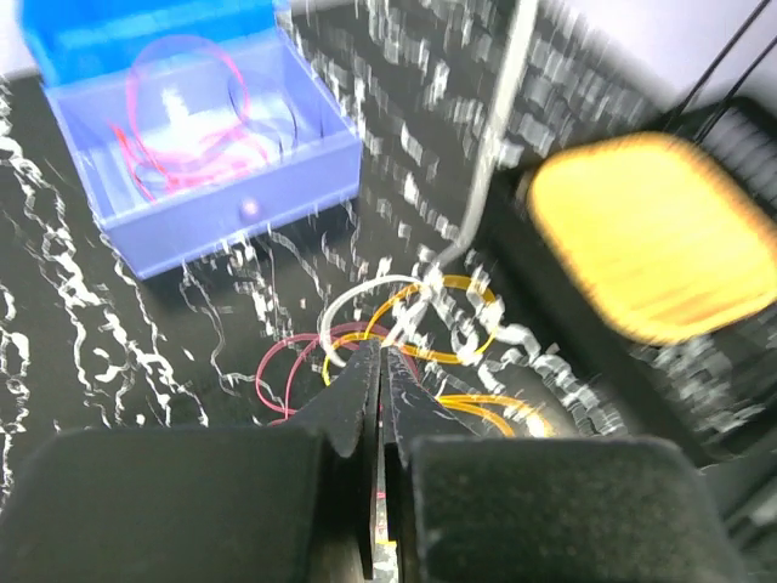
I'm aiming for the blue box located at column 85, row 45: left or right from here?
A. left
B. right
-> A. left
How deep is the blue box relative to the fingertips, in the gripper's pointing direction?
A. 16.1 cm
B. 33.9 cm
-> B. 33.9 cm
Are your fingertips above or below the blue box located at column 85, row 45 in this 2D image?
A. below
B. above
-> A. below
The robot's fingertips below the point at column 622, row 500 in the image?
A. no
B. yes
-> A. no
